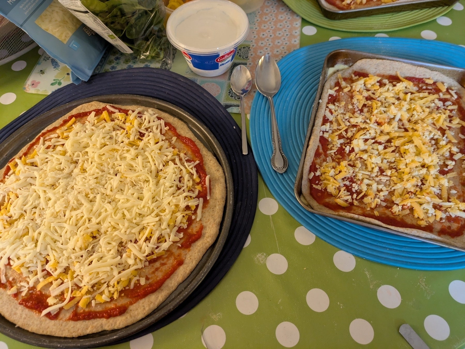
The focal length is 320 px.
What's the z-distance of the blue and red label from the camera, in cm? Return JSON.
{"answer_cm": 51.7}

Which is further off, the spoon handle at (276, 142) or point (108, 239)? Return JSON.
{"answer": "spoon handle at (276, 142)"}

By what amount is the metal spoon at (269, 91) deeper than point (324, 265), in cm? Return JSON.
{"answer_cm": 9.6}

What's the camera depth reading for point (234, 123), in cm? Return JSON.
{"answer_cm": 50.6}

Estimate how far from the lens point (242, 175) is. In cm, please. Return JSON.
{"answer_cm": 46.8}

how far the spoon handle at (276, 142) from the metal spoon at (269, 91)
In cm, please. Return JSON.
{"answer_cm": 9.7}

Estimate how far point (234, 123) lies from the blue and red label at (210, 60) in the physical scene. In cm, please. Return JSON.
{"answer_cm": 11.2}

